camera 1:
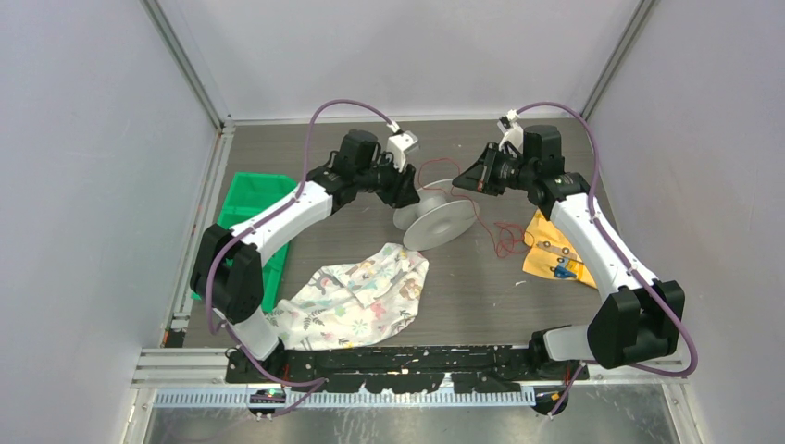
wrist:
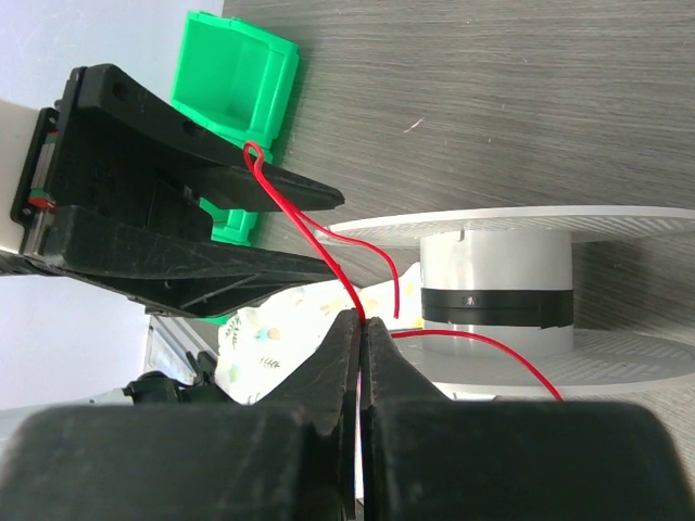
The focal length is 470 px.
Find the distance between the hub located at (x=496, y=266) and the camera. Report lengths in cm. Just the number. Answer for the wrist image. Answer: 21.6
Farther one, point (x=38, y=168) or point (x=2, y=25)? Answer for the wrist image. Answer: point (x=2, y=25)
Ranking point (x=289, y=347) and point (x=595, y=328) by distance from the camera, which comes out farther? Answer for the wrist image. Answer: point (x=289, y=347)
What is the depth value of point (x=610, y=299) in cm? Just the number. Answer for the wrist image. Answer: 30.3
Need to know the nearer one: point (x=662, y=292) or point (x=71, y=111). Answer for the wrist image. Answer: point (x=71, y=111)
